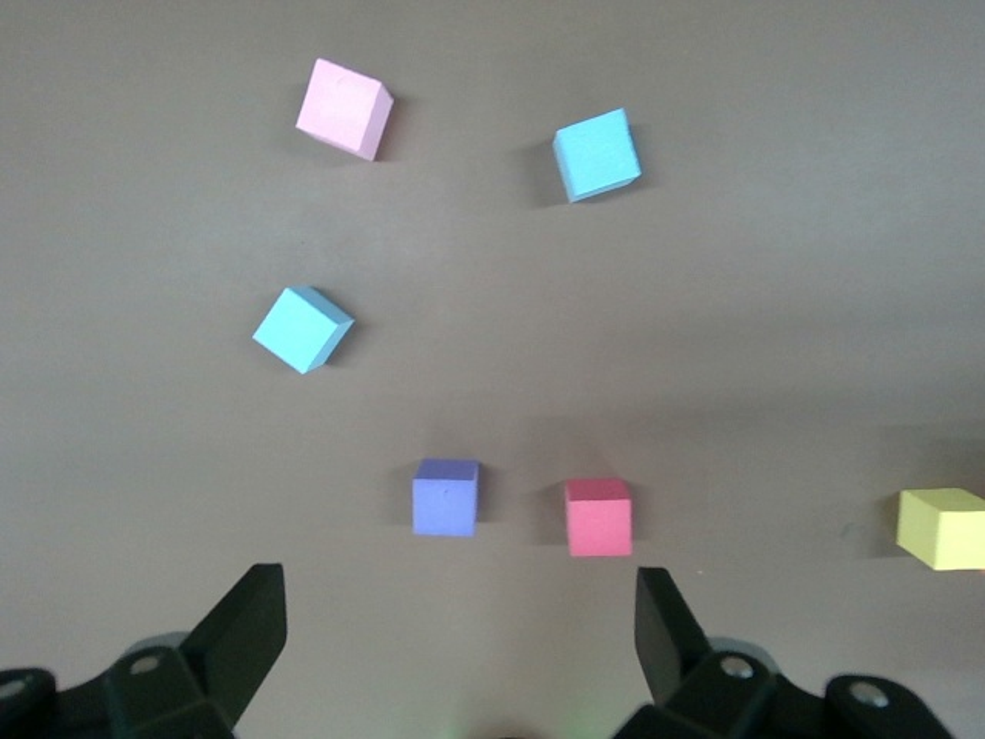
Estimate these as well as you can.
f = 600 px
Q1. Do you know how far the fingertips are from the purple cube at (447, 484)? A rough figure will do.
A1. 17 inches

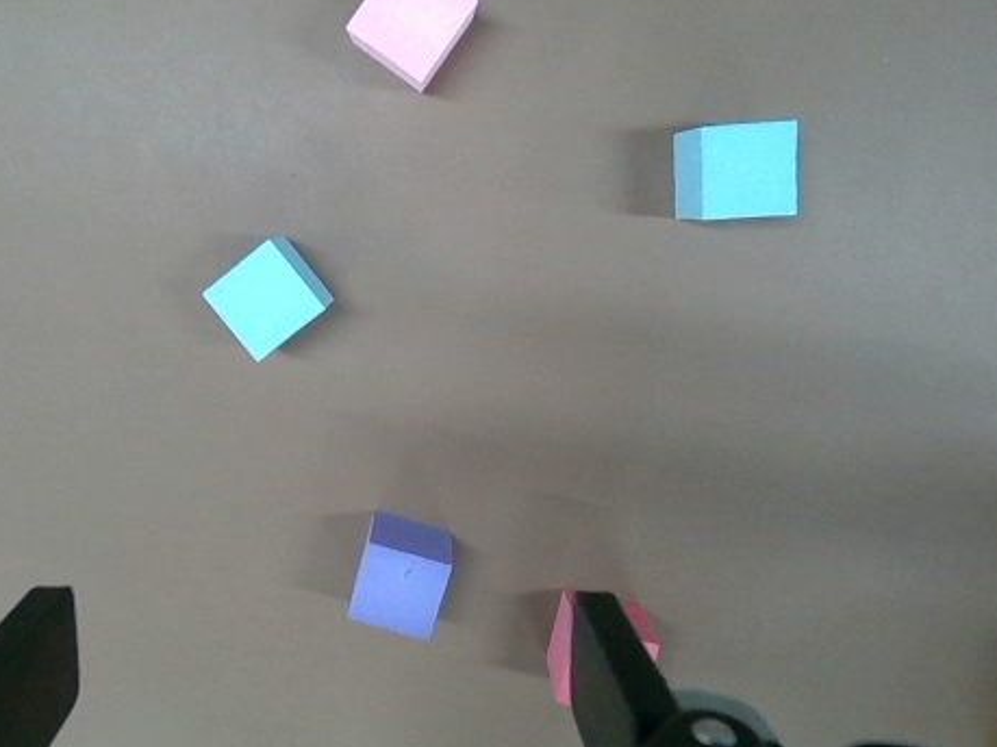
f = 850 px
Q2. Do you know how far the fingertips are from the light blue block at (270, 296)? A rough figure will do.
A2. 16 inches

